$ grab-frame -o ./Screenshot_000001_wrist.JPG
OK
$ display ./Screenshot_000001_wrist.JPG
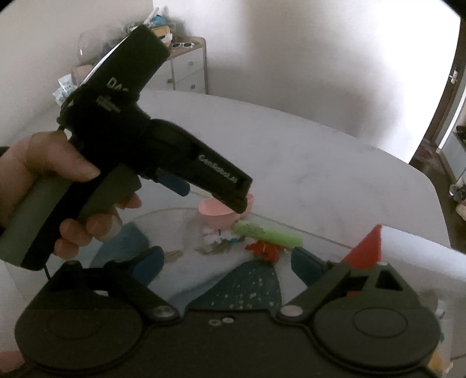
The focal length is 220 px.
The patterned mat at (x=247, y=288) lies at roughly 209 mm from the camera.
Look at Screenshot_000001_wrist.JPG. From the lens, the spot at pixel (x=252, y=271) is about 221 mm away.
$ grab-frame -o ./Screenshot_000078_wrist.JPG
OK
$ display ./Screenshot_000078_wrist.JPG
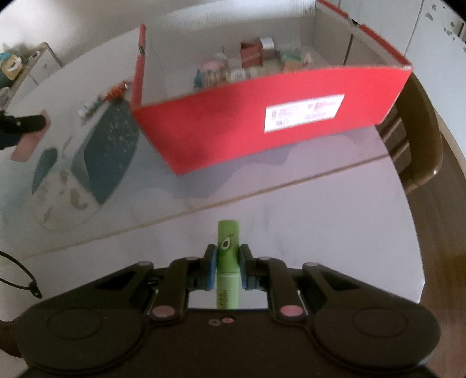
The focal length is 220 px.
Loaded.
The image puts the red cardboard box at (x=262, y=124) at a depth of 176 mm.
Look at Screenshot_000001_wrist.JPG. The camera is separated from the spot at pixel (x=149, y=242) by 239 mm.
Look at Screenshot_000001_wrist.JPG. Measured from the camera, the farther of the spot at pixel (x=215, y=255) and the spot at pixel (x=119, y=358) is the spot at pixel (x=215, y=255).
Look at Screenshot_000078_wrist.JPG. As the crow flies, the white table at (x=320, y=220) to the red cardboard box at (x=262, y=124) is 105 mm.
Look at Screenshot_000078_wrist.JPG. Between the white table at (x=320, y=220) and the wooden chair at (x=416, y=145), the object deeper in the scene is the wooden chair.
